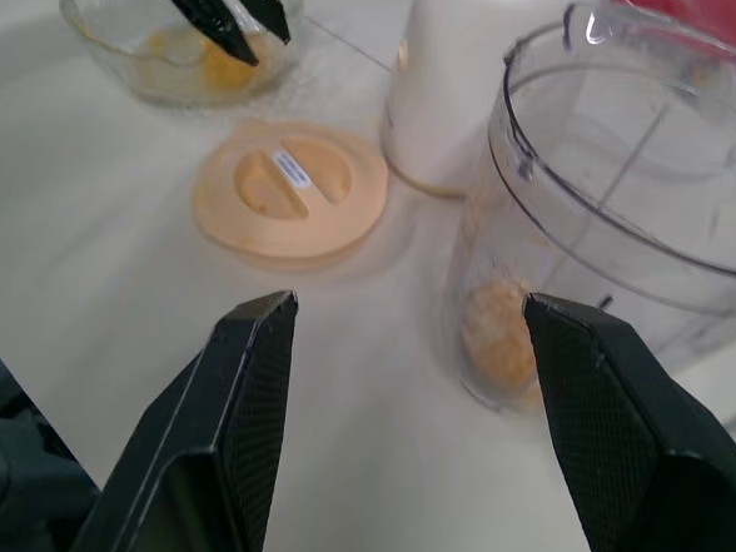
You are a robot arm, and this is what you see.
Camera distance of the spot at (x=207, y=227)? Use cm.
approximately 32.1cm
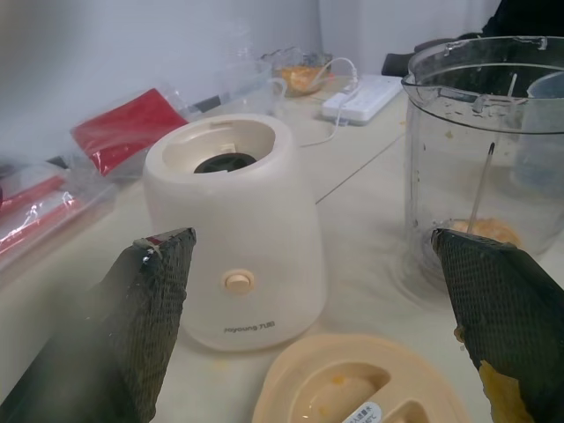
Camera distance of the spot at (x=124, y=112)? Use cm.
approximately 50.9cm
